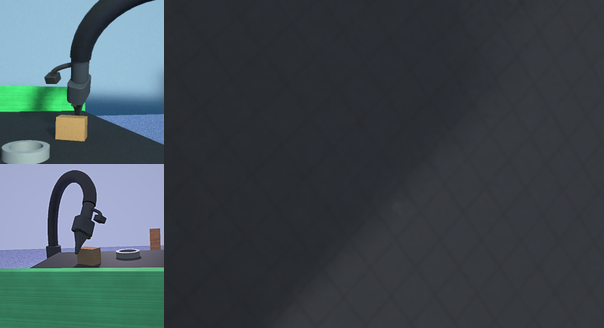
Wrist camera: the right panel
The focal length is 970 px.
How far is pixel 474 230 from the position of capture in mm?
228

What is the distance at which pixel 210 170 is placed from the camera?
186 millimetres

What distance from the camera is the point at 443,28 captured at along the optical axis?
0.714ft

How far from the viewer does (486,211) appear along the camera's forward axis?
0.754 feet

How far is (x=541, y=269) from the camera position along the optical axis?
0.795ft

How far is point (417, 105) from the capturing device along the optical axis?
0.21 meters

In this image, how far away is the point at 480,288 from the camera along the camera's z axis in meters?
0.23

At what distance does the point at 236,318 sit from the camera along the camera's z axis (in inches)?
7.58

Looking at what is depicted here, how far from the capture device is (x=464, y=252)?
0.744 ft
